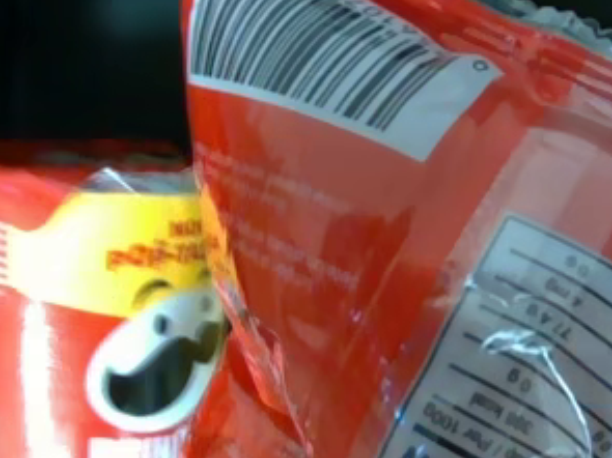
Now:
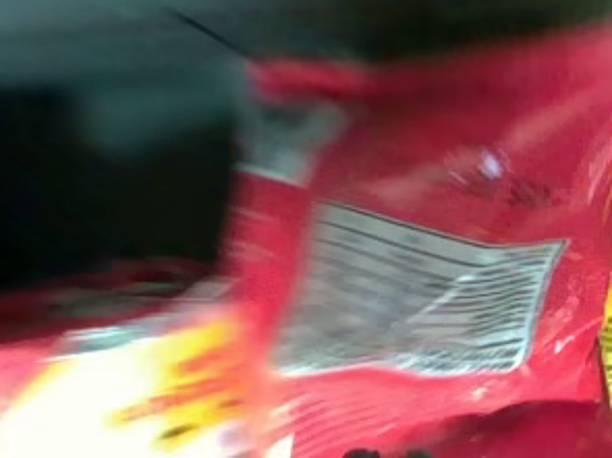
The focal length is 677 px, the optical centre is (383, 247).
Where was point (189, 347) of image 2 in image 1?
[186, 210]
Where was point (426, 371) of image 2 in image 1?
hidden
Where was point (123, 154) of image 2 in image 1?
[130, 42]
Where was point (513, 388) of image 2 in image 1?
hidden
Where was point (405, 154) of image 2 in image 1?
hidden
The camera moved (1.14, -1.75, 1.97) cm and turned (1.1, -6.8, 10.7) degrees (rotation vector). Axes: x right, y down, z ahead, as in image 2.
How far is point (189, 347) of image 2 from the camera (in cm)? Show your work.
Match in image 1: (186, 210)
Lens distortion: small
Without the rotation = (186, 210) rotated by (-1.1, 6.8, -10.7) degrees = (268, 253)
Disparity in y = 253 - 347 = -94 px
Pixels from centre = 253 - 247 = 6 px
Depth = (focal length · move down - pixels from centre · move ahead) / disparity = (677 · (-1.75) - 6 · 1.97) / (-94) = (-1184.75 - 11.82) / (-94) = -1196.57 / (-94) = 12.7 cm
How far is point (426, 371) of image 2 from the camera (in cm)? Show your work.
Match in image 1: hidden, so can't triangulate
Depth by eye ≈ 12.7 cm
